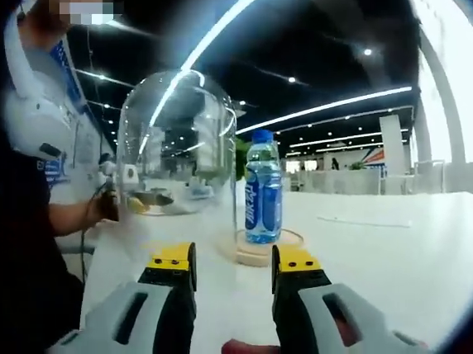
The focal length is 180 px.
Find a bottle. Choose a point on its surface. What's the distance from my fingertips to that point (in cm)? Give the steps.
Where the fingertips would meet: at (249, 232), depth ≈ 12.8 cm
Bottle: at (264, 170), depth ≈ 30.1 cm
Forward = object depth − fingertip depth = 30.1 − 12.8 = 17.3 cm
Right of the fingertips ≈ 4.0 cm
Down from the fingertips ≈ -4.0 cm
Straight-line distance = √(forward² + right² + down²) = √(17.3² + 4.0² + (-4.0)²) = 18.2 cm
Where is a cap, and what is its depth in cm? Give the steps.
Pixel: (260, 135)
Opposite edges: (252, 136), (273, 136)
Size in the image = 273 − 252 = 21 px
True size ≈ 3.9 cm
Depth = focal length × true size ÷ size in the image = 180 × 3.9 ÷ 21 = 33.4 cm
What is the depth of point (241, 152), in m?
0.716
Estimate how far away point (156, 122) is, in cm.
16.4
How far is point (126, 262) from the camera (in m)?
0.199
